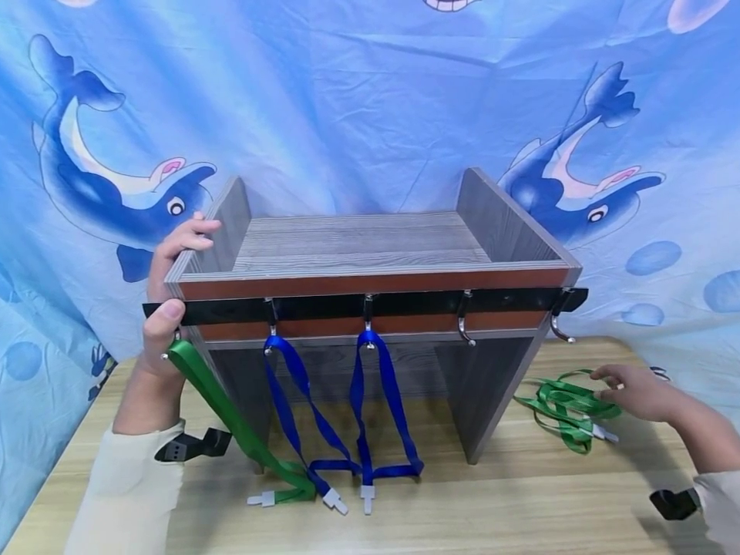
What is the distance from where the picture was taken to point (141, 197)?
451mm

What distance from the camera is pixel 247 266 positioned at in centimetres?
40.7

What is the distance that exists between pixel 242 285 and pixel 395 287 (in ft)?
0.387

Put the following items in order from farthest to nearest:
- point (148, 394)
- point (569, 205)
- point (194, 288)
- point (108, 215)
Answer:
point (569, 205) → point (108, 215) → point (148, 394) → point (194, 288)

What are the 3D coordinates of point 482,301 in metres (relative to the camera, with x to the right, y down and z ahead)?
(0.093, 0.022, 0.305)

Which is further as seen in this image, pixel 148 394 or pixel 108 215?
pixel 108 215

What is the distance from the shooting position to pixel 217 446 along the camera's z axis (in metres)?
0.357

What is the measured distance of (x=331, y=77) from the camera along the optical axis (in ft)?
1.286

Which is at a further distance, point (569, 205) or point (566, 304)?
point (569, 205)

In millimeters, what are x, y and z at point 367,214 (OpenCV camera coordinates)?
(-4, -103, 531)

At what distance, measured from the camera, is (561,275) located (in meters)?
0.294

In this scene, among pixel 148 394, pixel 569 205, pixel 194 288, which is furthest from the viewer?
pixel 569 205

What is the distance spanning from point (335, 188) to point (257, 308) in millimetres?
282

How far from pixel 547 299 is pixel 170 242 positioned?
0.338m

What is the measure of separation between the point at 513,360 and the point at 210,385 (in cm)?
30.1

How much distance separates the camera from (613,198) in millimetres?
542

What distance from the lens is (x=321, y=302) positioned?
29.6cm

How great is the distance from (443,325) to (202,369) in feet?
0.700

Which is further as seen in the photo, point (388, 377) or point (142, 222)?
point (142, 222)

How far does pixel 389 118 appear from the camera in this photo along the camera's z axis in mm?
426

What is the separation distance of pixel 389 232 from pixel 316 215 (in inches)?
4.69

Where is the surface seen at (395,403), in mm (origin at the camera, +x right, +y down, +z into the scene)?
(25, 137, 354)

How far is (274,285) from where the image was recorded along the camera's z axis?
0.897ft
